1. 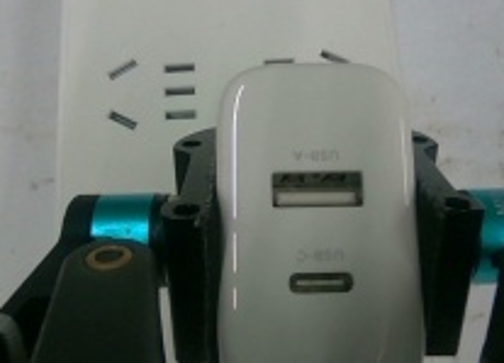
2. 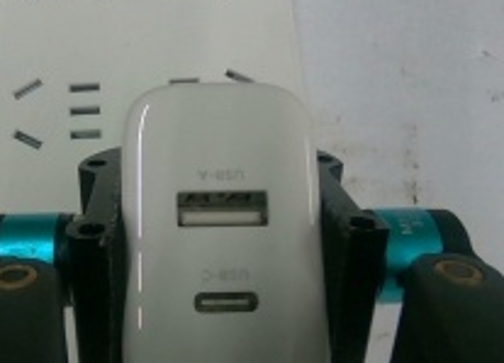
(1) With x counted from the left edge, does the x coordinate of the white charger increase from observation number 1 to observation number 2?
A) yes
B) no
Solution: B
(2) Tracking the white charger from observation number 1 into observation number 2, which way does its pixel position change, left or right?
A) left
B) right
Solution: A
